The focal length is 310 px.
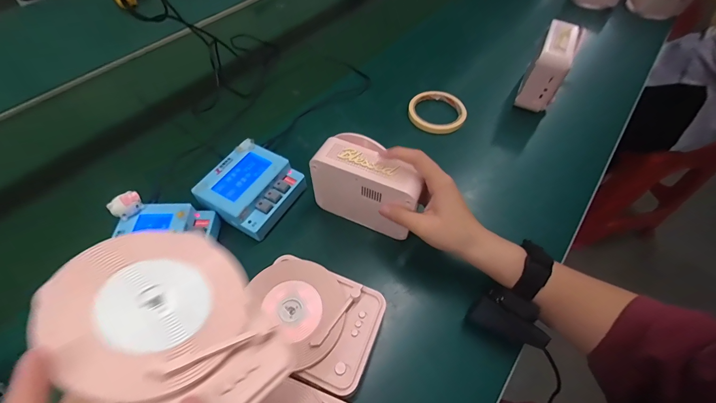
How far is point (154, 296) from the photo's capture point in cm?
18.8

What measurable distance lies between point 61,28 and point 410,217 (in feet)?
3.192

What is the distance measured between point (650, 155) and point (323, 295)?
117.1cm

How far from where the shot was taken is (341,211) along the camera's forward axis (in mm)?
406

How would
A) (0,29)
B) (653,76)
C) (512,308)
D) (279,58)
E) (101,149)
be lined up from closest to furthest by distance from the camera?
1. (512,308)
2. (101,149)
3. (279,58)
4. (0,29)
5. (653,76)

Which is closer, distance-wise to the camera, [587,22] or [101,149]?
[101,149]

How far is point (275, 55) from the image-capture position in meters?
0.621

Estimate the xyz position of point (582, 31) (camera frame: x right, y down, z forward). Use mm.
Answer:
(353, -268, 494)

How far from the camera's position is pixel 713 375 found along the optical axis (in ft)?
0.699

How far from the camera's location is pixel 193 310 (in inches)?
7.70

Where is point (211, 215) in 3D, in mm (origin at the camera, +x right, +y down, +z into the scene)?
(-179, 18, 383)

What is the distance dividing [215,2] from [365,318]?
0.886 metres

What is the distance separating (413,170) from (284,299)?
18.1cm

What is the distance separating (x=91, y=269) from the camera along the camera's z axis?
0.179 meters

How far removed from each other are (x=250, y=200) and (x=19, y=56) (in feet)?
2.595

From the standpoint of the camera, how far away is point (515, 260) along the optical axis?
0.314 m

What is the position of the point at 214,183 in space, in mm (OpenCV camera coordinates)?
(-178, -22, 388)

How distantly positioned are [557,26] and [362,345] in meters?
0.541

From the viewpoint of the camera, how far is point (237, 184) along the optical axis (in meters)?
0.390

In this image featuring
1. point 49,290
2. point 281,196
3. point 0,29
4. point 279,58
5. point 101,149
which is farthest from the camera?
point 0,29

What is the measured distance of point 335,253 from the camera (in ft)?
1.384

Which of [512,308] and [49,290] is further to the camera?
[512,308]

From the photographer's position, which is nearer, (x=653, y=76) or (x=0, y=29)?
(x=0, y=29)
